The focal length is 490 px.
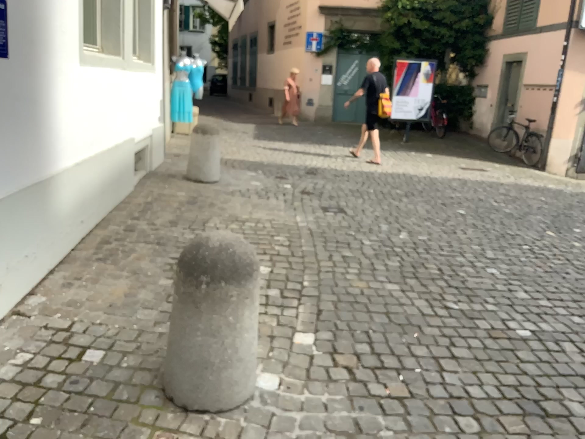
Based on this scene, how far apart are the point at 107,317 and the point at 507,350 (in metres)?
2.17

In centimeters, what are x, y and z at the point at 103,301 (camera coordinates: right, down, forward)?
(-103, 45, 272)

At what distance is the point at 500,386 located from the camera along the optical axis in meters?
2.35

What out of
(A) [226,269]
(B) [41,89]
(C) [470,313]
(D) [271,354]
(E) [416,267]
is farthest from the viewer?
(E) [416,267]

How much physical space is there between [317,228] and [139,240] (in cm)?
158

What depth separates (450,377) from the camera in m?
2.39

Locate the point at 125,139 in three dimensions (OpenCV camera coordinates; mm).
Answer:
(-1525, -755, 4617)

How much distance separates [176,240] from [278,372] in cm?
182

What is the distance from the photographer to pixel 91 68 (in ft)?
11.8

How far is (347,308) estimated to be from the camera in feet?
9.77

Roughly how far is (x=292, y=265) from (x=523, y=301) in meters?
1.62

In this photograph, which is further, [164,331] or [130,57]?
[130,57]

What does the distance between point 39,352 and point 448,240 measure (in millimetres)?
3537

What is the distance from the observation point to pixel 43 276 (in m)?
2.85

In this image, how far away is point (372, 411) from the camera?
2.07 m

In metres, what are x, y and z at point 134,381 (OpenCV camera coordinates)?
(-0.65, 0.69, 2.08)

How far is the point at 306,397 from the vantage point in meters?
2.12

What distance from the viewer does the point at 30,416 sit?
183 centimetres

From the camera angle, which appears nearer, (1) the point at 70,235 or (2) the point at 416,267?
(1) the point at 70,235

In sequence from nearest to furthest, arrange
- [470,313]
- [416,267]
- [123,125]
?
[470,313] < [416,267] < [123,125]

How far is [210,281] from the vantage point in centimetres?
185

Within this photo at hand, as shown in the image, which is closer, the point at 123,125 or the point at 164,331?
the point at 164,331

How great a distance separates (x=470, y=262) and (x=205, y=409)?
2.79 metres
